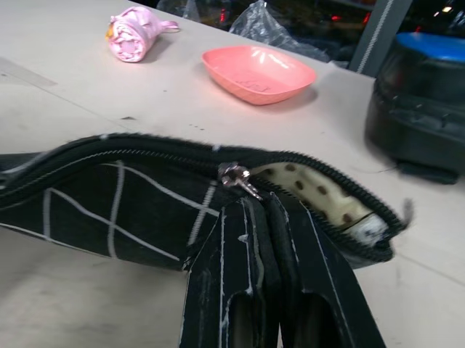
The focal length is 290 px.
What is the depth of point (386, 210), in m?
0.097
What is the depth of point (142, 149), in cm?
9.5
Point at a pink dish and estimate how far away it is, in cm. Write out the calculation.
Pixel: (260, 75)
Edges: (204, 53), (300, 91)
Apparent size = sqrt((300 - 204)^2 + (91 - 53)^2) = 103 px
Physical size ≈ 14.0 cm
Distance from the camera = focal length * physical size / apparent size = 290 * 14.0 / 103 = 39.4 cm
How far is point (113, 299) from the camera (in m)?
0.168
